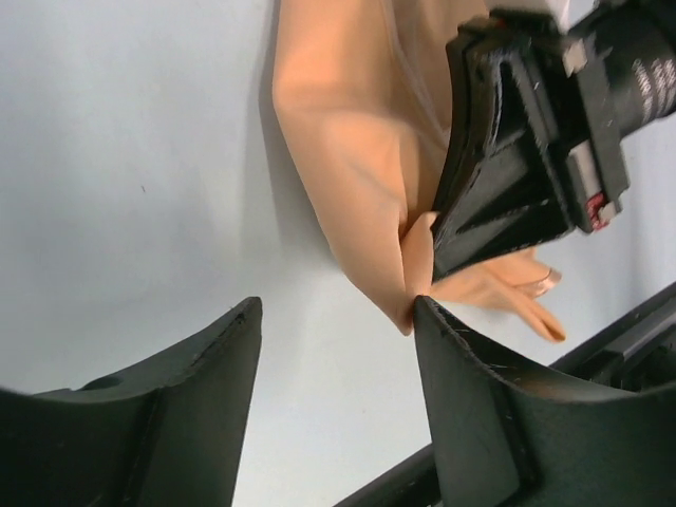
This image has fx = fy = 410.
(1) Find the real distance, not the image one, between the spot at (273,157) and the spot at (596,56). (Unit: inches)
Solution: The spot at (273,157) and the spot at (596,56) are 5 inches apart.
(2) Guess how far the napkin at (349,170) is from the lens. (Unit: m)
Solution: From the lens, the napkin at (349,170) is about 0.16 meters away.
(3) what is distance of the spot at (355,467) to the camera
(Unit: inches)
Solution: Seen from the camera, the spot at (355,467) lies at a depth of 9 inches.
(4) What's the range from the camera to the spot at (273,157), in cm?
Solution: The spot at (273,157) has a depth from the camera of 18 centimeters.
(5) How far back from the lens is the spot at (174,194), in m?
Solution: The spot at (174,194) has a depth from the camera of 0.16 meters.
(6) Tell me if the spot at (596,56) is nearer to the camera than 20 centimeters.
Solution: yes
